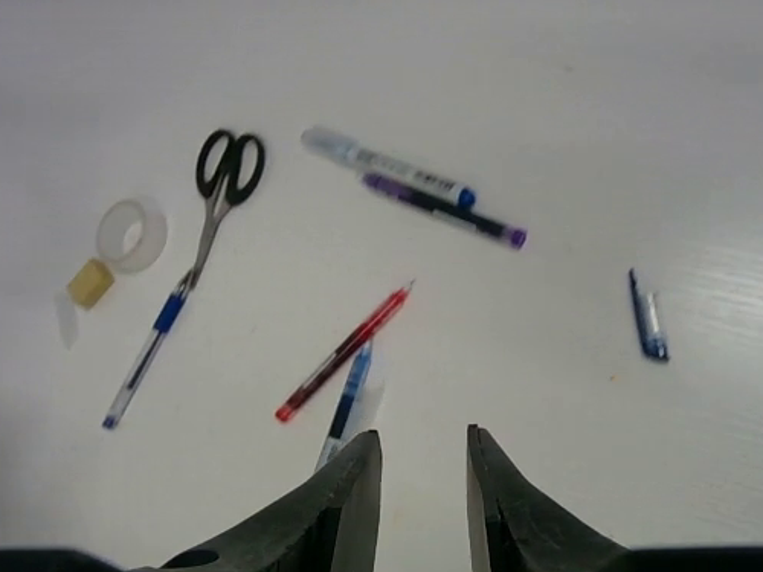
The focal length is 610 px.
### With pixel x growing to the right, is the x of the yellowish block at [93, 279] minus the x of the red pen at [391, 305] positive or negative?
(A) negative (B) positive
A

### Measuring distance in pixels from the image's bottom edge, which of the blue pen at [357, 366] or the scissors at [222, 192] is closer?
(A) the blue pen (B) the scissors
A

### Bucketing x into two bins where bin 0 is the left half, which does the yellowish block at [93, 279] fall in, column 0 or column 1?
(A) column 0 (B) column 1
A

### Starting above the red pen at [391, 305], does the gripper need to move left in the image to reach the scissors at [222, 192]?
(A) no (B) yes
B

